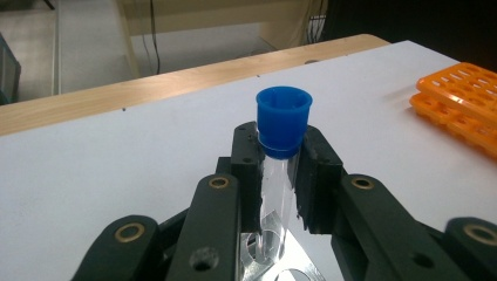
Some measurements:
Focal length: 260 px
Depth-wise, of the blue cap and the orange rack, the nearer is the blue cap.
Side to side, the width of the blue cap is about 1.6 cm.
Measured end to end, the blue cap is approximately 2.5 cm.
